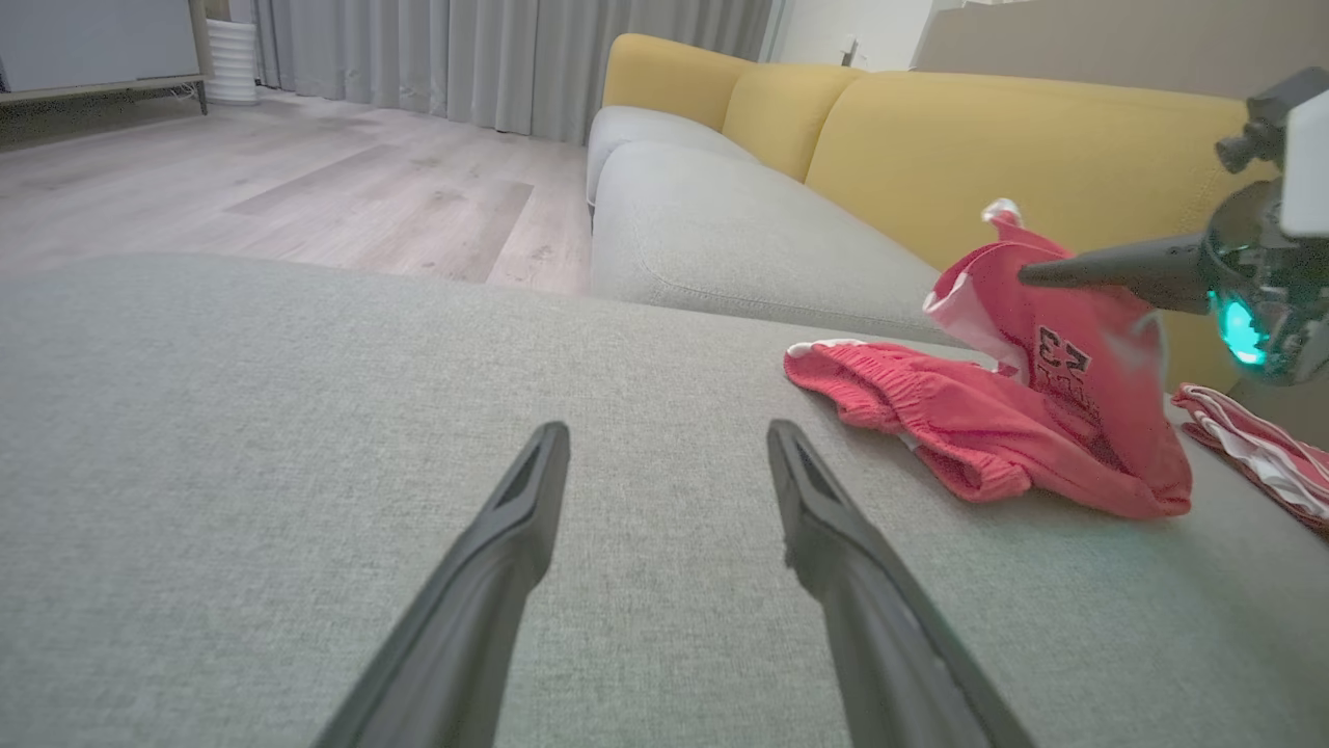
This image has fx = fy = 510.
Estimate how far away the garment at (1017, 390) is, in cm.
27.0
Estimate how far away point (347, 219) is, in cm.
143.5
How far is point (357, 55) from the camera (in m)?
2.98
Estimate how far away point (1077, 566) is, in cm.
22.7
